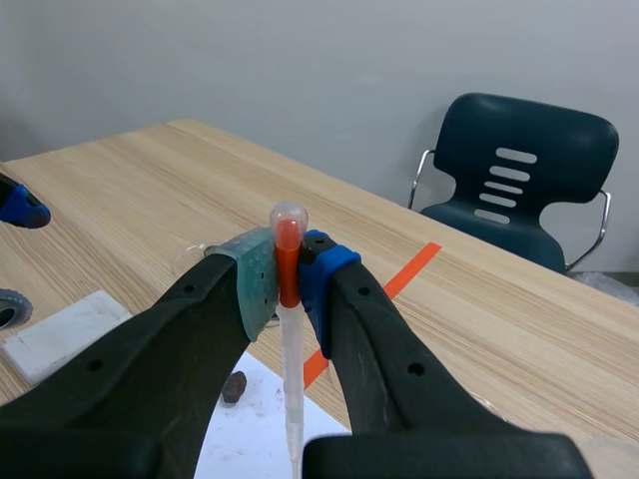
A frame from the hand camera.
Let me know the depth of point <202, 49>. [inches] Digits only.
41.0

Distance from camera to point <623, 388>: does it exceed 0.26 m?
yes

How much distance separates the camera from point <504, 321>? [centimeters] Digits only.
47.3

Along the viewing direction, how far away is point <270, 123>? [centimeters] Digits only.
118.7

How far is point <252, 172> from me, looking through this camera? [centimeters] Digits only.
73.9

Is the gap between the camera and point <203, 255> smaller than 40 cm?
no

